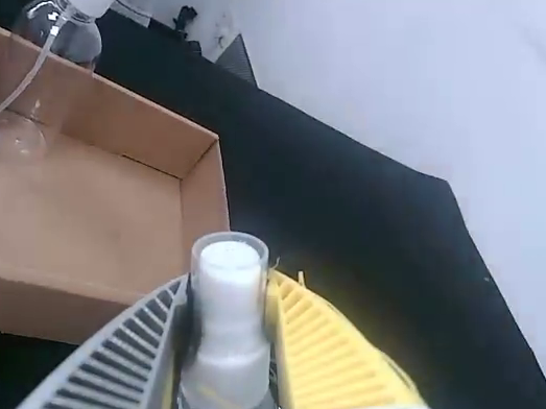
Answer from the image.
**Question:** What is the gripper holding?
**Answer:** A white-topped bottle with a clear cap

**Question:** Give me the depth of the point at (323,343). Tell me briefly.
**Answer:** The depth of the point at (323,343) is 9.9 cm.

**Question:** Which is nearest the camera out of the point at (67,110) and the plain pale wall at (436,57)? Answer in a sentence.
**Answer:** Of the two, the point at (67,110) and the plain pale wall at (436,57), the one nearest the camera is the point at (67,110).

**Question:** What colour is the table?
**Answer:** Black

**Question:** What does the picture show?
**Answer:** A gripper with one grey and one yellow finger holds a white-topped bottle with a clear cap over a black table, beside an open cardboard box with a clear bottle at its far left.

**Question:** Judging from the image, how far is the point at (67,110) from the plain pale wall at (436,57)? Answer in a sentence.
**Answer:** The vector from the point at (67,110) to the plain pale wall at (436,57) has a length of 77.6 cm.

